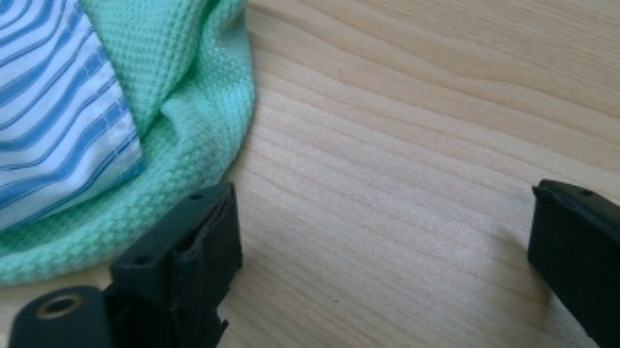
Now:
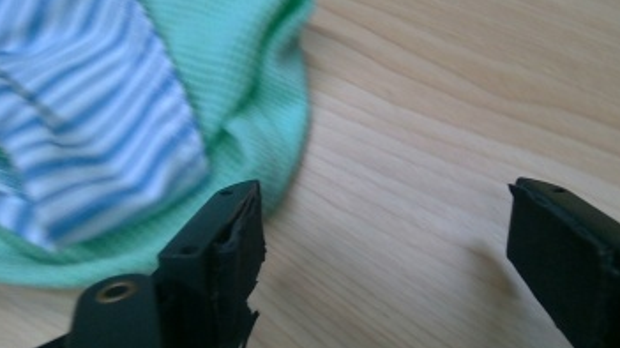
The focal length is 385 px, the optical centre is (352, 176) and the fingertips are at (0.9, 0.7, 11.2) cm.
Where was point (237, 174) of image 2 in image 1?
[172, 156]
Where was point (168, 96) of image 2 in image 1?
[95, 77]
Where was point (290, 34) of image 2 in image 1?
[231, 11]
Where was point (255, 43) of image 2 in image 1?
[193, 20]
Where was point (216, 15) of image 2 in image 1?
out of view
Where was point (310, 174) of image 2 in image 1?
[253, 156]
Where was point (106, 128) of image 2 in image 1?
[24, 111]
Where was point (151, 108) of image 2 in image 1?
[75, 89]
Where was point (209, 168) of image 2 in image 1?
[142, 152]
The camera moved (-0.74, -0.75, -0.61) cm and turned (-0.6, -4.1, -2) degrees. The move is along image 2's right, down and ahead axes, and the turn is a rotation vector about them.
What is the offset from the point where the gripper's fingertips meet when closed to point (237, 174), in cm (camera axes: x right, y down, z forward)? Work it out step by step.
Match in image 1: (172, 156)
Lens distortion: small
Corrected for the turn = (172, 156) rotated by (0.6, 4.1, 2) degrees = (205, 147)
Parallax in x = 205 - 237 = -32 px
Pixels from centre = 205 - 352 = -147 px
Depth = (focal length × move right - pixels from centre × move ahead) / parallax = (385 × (-0.74) - (-147) × (-0.61)) / (-32) = (-284.9 - 89.67) / (-32) = -374.57 / (-32) = 11.7 cm
Right of the camera = (x - centre x) × depth / focal length = (237 - 352) × 11.7 / 385 = -3.5 cm
Down from the camera = (y - centre y) × depth / focal length = (174 - 176) × 11.7 / 385 = -0.1 cm
From the fingertips = (right, down, depth) - fingertips = (-3.5, -0.1, 11.7) - (0.9, 0.7, 11.2) = (-4.4, -0.8, 0.5) cm
Would the fingertips close on that exact spot? maybe
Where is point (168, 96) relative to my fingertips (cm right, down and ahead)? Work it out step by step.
Match in image 1: (95, 77)
Lens distortion: small
Corrected for the turn = (95, 77) rotated by (0.6, 4.1, 2) degrees = (136, 69)
Parallax in x = 136 - 168 = -32 px
Pixels from centre = 136 - 352 = -216 px
Depth = (focal length × move right - pixels from centre × move ahead) / parallax = (385 × (-0.74) - (-216) × (-0.61)) / (-32) = (-284.9 - 131.76) / (-32) = -416.66 / (-32) = 13.0 cm
Right of the camera = (x - centre x) × depth / focal length = (168 - 352) × 13.0 / 385 = -6.2 cm
Down from the camera = (y - centre y) × depth / focal length = (96 - 176) × 13.0 / 385 = -2.7 cm
From the fingertips = (right, down, depth) - fingertips = (-6.2, -2.7, 13.0) - (0.9, 0.7, 11.2) = (-7.1, -3.4, 1.8) cm
Would the fingertips close on that exact spot? no
